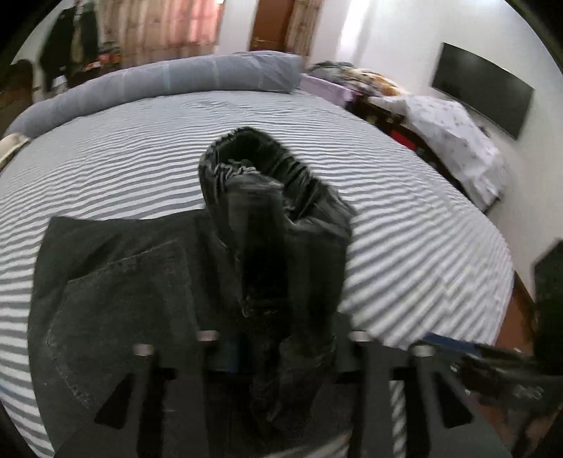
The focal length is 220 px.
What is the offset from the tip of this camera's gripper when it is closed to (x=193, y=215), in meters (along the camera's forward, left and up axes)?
(0.030, 0.071, 0.052)

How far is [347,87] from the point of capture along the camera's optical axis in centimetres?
164.9

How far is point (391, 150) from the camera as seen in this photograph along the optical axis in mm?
546

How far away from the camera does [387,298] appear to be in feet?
0.637

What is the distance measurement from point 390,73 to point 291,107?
6.309 feet

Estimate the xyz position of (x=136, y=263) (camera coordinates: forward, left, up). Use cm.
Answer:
(12.5, 10.3, -1.8)

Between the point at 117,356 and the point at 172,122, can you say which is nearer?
the point at 117,356

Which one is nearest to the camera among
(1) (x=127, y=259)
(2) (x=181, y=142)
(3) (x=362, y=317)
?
(1) (x=127, y=259)

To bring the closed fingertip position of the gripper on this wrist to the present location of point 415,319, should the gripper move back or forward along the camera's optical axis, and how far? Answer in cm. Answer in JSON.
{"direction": "forward", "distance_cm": 5.0}

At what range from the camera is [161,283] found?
0.122 metres

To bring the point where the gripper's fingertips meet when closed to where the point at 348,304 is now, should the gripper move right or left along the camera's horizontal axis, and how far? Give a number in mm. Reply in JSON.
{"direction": "right", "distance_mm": 60}

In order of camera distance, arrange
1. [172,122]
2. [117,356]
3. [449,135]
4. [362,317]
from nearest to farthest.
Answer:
[117,356] < [362,317] < [172,122] < [449,135]

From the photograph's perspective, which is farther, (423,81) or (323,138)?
(423,81)

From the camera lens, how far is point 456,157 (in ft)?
3.218

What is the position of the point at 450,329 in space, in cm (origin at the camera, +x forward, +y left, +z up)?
(17.6, -19.3, -10.6)

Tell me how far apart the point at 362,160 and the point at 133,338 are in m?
0.467

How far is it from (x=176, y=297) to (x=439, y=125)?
161.2cm

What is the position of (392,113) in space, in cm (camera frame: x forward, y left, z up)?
(134.8, -86.7, 98.0)

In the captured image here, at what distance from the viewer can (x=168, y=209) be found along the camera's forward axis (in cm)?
21.6

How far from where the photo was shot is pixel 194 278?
0.127m

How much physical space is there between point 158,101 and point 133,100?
156mm

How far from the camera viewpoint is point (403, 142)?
1365mm

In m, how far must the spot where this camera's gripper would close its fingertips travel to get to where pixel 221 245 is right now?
0.053

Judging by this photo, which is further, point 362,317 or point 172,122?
point 172,122

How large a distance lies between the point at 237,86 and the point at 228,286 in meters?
0.910

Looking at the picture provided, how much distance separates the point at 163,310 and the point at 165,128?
1.399 ft

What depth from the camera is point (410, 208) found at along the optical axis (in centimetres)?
32.7
